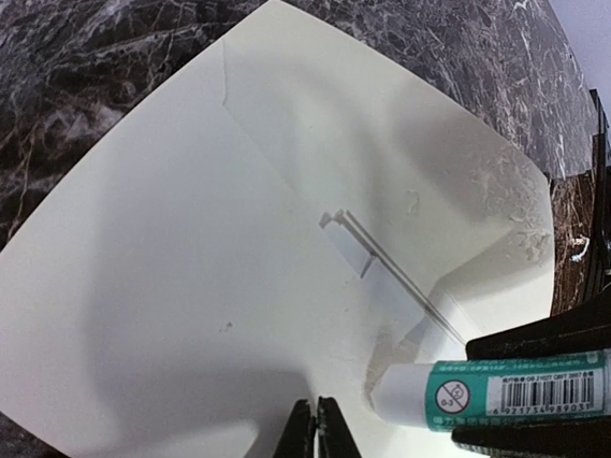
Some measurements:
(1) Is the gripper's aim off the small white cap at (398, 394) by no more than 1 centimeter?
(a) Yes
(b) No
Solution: b
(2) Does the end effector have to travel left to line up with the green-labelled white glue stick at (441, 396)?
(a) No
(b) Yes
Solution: a
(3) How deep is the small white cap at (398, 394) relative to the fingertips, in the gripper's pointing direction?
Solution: 0.006 meters.
